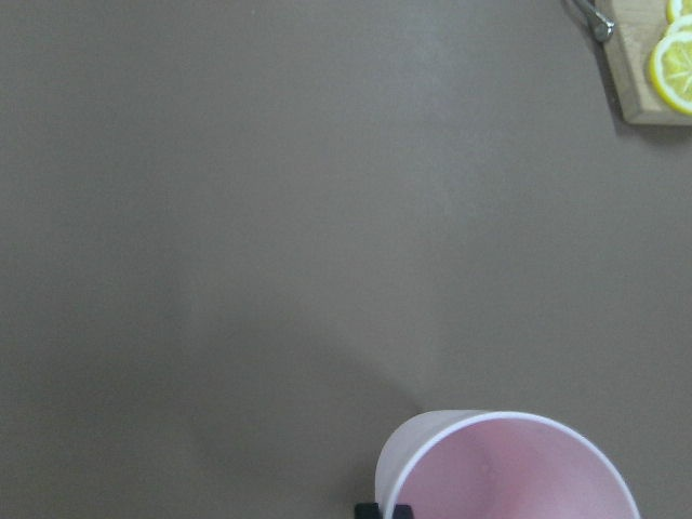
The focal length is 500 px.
The camera's distance to pixel 628,239 comes out to 297 millimetres.
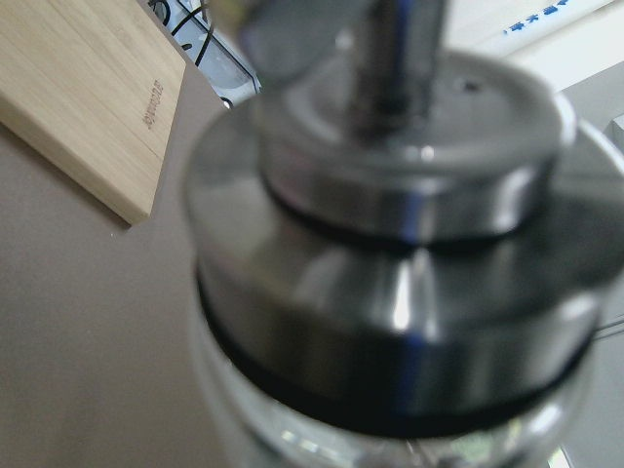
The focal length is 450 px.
The camera's distance to pixel 500,258 comes out to 217 millimetres.
